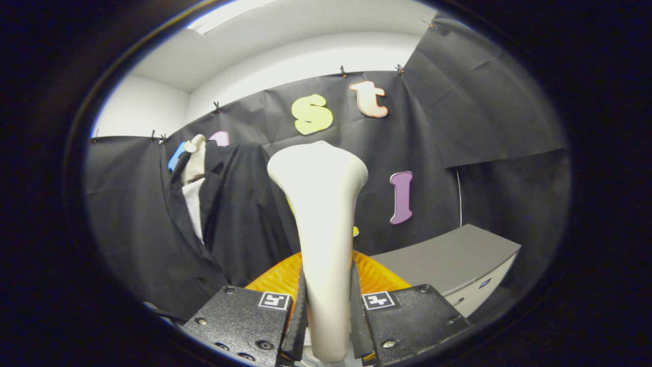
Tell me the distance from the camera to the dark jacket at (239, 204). 32.0cm.
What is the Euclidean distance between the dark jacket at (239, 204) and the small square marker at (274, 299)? 31.4cm.
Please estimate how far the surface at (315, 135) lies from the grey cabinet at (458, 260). 82.9cm.
